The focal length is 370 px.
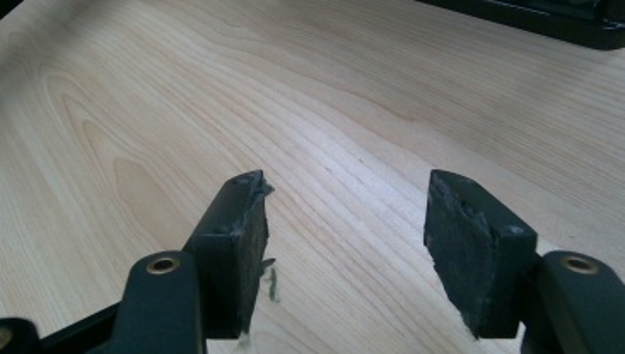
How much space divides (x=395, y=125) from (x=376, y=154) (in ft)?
0.06

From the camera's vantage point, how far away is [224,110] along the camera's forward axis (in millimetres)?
239

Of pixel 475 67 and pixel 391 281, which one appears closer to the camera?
pixel 391 281

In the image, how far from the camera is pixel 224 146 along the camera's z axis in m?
0.23

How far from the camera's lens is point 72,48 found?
0.34 metres

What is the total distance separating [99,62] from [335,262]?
273mm

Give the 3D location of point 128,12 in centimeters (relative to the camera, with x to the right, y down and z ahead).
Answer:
(-16.5, -14.8, 33.5)

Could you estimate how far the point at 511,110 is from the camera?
177 millimetres

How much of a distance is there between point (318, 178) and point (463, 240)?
0.12 metres

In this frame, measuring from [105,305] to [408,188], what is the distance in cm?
17.2

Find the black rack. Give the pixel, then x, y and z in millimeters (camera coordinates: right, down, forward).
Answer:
(519, 0), at (108, -91, 191)

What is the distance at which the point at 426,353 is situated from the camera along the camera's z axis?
0.467 feet

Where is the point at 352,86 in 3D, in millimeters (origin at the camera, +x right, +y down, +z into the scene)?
(23, -52, 215)

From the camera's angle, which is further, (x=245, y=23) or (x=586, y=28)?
(x=245, y=23)

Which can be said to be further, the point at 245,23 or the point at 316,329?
the point at 245,23

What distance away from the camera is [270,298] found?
172mm

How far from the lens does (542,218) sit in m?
0.15

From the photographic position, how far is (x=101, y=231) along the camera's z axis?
22.5 centimetres
